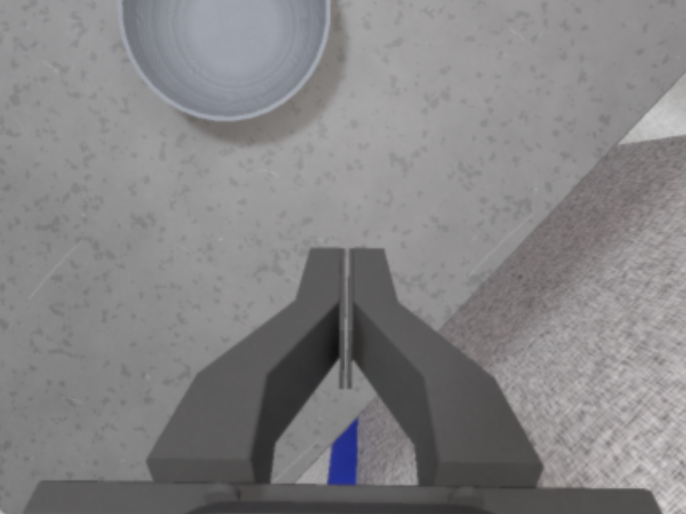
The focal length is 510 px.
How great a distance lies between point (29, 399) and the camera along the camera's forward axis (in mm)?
438

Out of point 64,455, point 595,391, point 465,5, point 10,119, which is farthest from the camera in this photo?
point 595,391

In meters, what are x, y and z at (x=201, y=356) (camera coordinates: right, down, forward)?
(-0.118, 0.082, 0.427)

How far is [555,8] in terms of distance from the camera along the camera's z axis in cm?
37.8

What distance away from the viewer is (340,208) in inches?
15.95

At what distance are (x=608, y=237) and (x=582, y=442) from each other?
0.409 metres

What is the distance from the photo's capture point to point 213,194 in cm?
40.7

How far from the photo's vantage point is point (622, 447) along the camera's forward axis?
502mm

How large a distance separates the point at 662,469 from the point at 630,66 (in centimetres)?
34.0

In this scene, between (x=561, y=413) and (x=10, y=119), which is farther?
(x=561, y=413)

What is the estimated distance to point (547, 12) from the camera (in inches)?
14.90

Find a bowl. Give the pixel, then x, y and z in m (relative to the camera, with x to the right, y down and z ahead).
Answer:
[225,21], at (-0.089, -0.179, 0.384)

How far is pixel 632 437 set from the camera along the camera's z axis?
0.500 m

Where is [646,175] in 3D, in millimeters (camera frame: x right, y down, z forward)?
(528, -142, 887)

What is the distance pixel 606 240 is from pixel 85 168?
2.514 feet

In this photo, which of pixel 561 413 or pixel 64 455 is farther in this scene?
pixel 561 413

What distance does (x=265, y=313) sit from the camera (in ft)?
1.376

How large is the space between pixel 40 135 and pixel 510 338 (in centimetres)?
73.4
